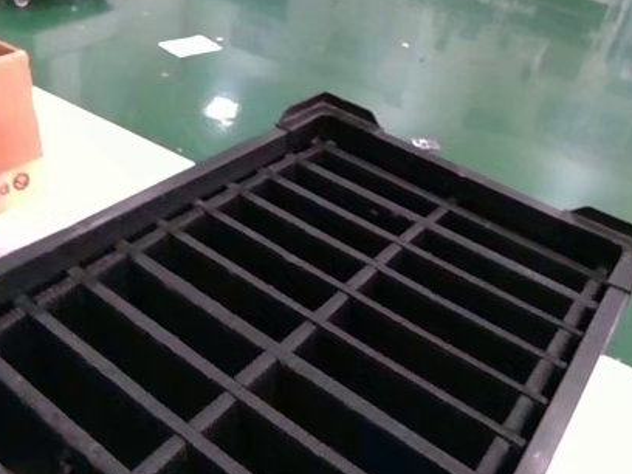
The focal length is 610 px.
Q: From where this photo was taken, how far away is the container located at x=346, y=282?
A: approximately 47 centimeters
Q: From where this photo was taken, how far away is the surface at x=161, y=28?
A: approximately 308 centimeters
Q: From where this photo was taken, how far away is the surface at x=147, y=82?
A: approximately 259 centimeters
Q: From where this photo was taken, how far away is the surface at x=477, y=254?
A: approximately 49 centimeters
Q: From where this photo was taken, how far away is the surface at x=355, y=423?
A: approximately 36 centimeters
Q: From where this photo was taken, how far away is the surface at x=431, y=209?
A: approximately 54 centimeters
